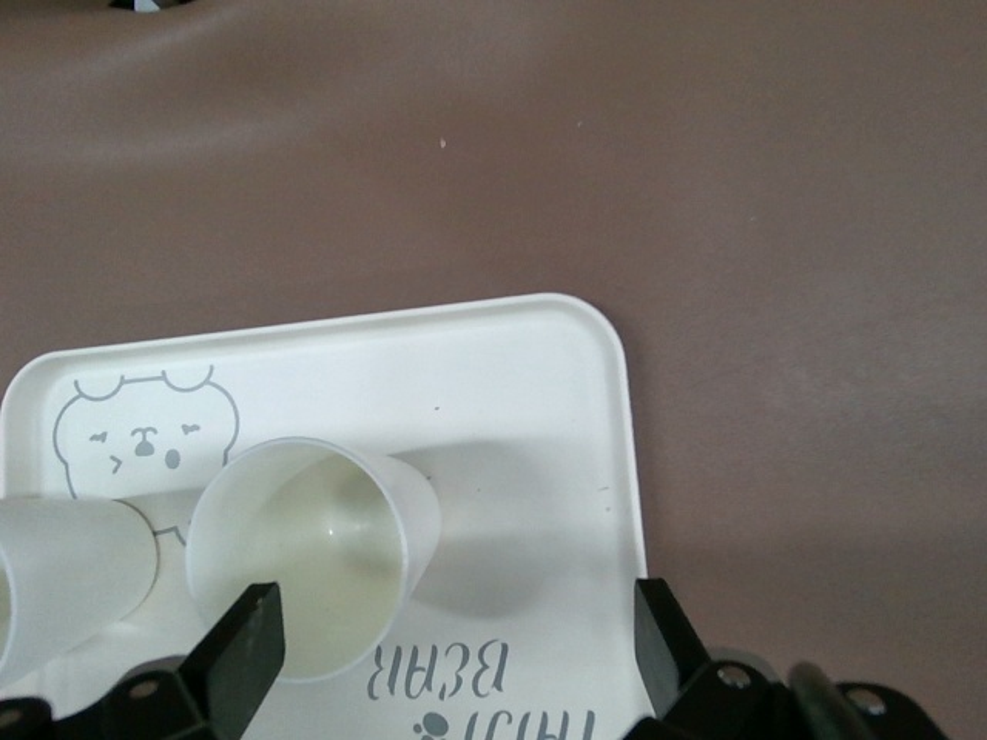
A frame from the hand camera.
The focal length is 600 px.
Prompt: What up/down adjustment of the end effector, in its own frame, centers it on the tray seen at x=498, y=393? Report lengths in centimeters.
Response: Up: 3.8 centimeters

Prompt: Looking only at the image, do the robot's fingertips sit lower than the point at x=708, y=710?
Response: No

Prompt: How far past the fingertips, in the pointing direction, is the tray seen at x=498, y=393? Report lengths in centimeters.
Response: 10.9 centimeters

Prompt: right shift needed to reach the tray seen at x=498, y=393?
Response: Yes

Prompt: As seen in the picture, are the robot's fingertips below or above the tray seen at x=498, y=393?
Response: Below

